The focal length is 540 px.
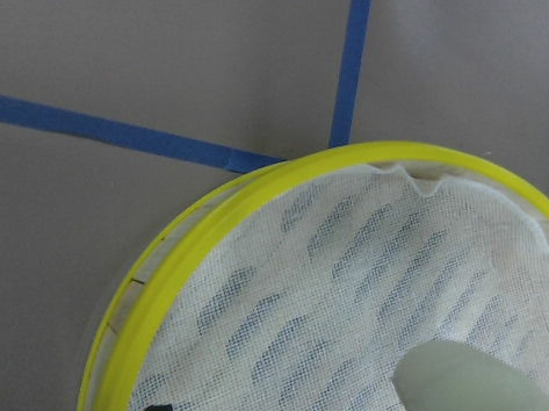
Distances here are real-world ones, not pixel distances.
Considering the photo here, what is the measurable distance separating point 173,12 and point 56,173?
0.082 metres

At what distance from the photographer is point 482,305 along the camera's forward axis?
23.7 cm

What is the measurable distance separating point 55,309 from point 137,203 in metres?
0.050

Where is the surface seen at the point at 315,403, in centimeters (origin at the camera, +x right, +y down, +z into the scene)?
(1.6, 7.7, 20.6)

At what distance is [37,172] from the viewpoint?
20.3cm

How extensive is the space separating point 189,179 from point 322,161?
6.5cm

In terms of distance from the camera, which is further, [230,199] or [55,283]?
[55,283]

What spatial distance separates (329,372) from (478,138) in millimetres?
149

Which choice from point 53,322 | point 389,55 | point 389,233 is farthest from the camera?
point 389,55

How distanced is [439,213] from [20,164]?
0.166m

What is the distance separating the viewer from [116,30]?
218 millimetres

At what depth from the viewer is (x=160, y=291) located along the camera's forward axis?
15.9cm

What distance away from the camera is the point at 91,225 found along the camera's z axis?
208 mm

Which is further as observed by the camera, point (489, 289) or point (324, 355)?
point (489, 289)

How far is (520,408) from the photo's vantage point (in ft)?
0.417

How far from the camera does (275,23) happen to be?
0.797ft

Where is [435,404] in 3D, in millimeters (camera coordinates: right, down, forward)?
(41, 51, 135)

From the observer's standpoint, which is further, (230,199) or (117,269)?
(117,269)

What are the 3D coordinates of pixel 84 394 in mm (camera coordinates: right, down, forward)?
(-68, 67, 191)

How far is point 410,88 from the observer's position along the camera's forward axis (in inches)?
10.48

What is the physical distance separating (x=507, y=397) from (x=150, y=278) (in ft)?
0.341

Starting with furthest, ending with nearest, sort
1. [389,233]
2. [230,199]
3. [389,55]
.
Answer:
[389,55], [389,233], [230,199]

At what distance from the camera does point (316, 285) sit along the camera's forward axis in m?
0.210
